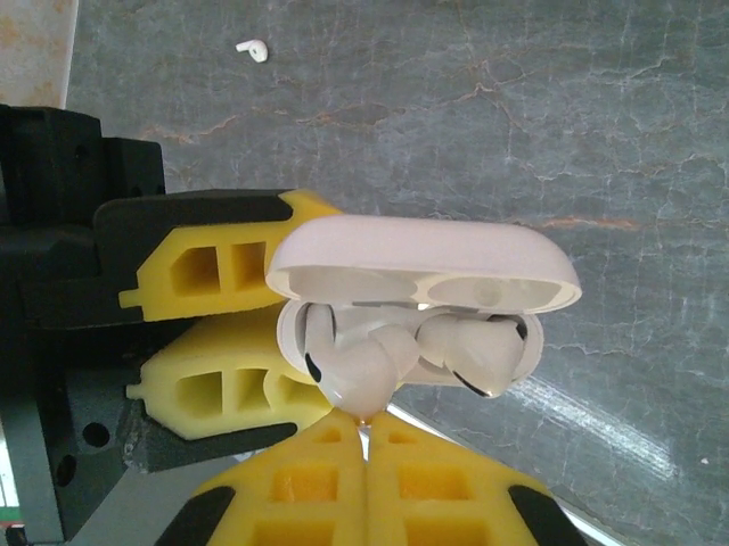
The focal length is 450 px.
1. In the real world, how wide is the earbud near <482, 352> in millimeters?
Approx. 14 mm.
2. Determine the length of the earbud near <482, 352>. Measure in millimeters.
Approx. 21 mm.
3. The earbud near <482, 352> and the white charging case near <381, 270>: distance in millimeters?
Approx. 29 mm.
